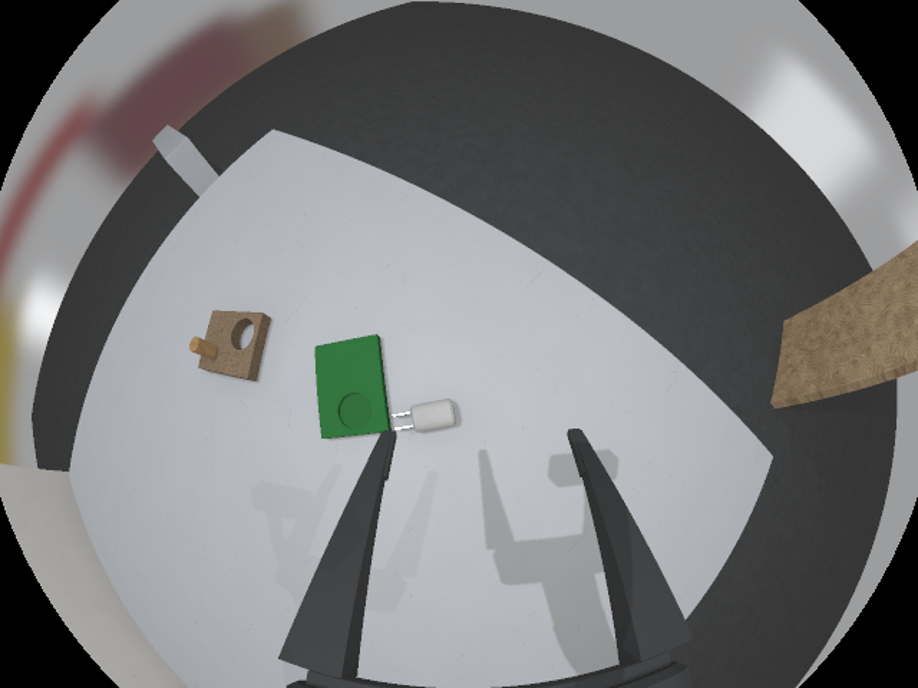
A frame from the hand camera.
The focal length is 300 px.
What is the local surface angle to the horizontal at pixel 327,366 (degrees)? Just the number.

0

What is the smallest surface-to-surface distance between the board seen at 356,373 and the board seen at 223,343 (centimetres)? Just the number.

8.0

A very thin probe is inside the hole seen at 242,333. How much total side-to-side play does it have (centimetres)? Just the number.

4.0

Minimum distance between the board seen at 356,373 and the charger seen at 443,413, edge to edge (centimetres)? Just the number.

0.6

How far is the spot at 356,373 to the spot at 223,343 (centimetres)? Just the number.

19.2

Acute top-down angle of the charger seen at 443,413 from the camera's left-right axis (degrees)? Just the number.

11

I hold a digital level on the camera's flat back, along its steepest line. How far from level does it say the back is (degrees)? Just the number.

16

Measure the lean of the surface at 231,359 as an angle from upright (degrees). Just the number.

90

